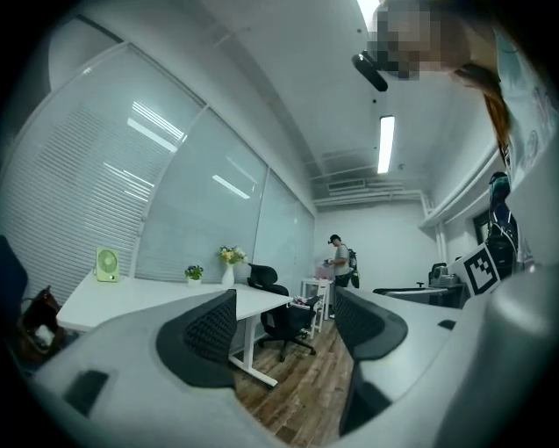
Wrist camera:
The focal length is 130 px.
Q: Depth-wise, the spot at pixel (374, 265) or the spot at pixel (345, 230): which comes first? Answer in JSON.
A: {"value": "spot at pixel (374, 265)"}
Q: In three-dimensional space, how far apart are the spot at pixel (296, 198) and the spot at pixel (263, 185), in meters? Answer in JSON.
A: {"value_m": 0.98}
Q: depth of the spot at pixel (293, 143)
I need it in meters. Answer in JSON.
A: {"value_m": 2.45}
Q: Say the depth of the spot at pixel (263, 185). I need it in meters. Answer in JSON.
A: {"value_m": 1.69}
